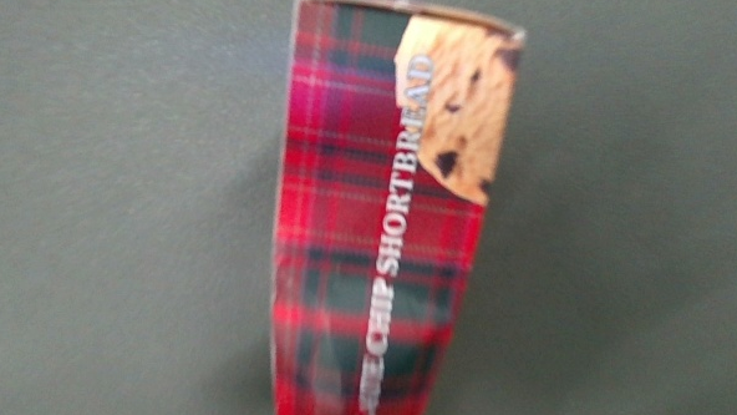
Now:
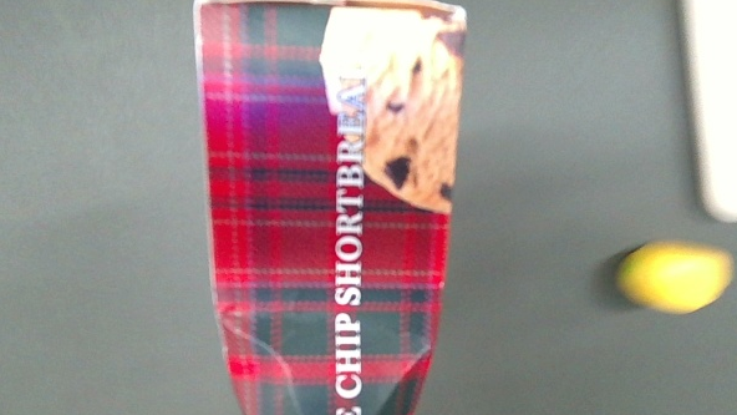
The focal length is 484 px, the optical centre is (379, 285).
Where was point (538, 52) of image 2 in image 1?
out of view
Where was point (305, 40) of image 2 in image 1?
moved
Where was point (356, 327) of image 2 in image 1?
moved
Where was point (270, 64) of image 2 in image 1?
moved
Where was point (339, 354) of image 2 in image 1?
moved
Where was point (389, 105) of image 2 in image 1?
moved
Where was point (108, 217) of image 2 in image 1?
out of view
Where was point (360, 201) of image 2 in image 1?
moved
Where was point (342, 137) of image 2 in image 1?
moved
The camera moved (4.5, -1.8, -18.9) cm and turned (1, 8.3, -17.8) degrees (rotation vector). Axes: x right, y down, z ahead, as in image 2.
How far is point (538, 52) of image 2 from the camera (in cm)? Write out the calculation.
In image 1: out of view, so can't triangulate
Depth by eye ~ 33.7 cm
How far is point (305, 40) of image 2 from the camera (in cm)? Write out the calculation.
In image 1: it moved, so can't triangulate
Depth by eye ~ 7.0 cm
